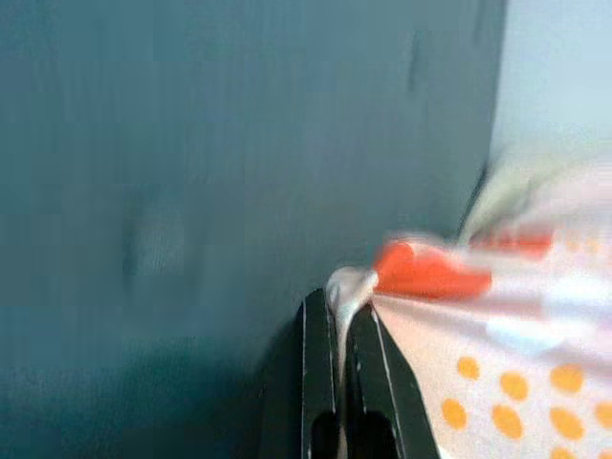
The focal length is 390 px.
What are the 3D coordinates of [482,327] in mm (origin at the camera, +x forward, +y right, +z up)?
(110, 49, -28)

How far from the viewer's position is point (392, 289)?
10.5 centimetres

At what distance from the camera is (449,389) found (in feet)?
0.334

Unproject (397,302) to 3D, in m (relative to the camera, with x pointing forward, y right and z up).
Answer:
(0.104, 0.024, -0.020)

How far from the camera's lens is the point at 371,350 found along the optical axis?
7.4cm

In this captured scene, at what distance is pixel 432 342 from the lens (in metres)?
0.109

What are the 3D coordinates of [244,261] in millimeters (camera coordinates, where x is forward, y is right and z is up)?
(100, -17, -9)

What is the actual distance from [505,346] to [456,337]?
0.044ft

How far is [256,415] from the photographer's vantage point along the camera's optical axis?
0.266ft

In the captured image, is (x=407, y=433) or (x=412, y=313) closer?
(x=407, y=433)

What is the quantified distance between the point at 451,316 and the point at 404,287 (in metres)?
0.018

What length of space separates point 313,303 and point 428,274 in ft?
0.122

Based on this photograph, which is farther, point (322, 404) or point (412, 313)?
point (412, 313)

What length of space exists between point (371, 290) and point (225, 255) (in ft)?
0.124

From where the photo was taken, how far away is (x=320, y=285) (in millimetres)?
104

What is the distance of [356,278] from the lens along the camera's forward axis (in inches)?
3.95

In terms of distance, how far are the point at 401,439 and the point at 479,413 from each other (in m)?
0.040

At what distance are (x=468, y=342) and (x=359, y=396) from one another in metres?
0.054

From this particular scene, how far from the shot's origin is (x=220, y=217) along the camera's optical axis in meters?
0.096

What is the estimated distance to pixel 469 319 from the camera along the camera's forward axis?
11.0cm

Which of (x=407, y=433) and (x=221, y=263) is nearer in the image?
(x=407, y=433)
